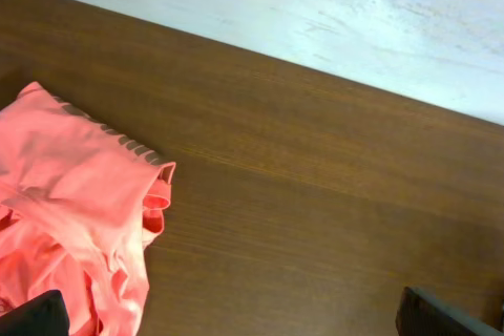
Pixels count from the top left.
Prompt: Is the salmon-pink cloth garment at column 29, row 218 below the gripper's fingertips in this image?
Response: No.

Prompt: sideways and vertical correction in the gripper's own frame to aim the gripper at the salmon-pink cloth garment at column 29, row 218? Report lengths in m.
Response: Left 0.170 meters and down 0.075 meters.

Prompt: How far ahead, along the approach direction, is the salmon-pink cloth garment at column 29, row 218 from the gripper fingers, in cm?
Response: Approx. 16.9 centimeters.

